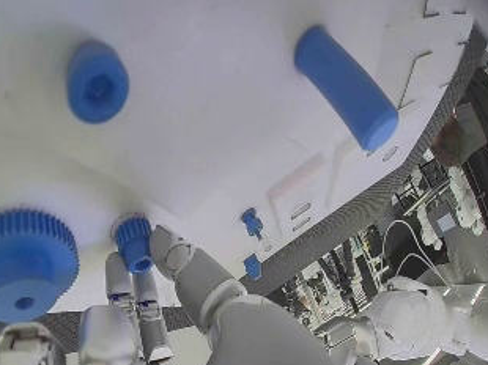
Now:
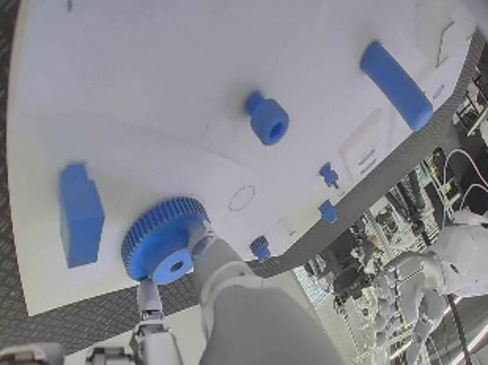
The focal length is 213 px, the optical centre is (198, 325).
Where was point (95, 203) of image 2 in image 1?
moved
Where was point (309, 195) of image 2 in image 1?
[229, 244]
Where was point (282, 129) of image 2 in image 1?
[118, 94]
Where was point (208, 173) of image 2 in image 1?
[63, 185]
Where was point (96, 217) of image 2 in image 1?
moved
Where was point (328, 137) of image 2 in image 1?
[252, 171]
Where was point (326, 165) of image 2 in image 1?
[250, 211]
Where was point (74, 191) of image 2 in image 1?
moved
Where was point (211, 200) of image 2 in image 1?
[77, 225]
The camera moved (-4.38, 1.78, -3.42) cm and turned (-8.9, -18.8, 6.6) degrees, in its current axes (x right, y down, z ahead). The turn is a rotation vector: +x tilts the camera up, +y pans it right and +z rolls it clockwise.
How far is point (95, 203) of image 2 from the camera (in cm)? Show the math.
Match in image 1: it moved, so can't triangulate
Depth by eye: about 6.5 cm
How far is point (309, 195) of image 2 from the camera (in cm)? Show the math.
Match in image 1: (229, 244)
Lens distortion: too large to triangulate
Depth by eye: about 21.4 cm
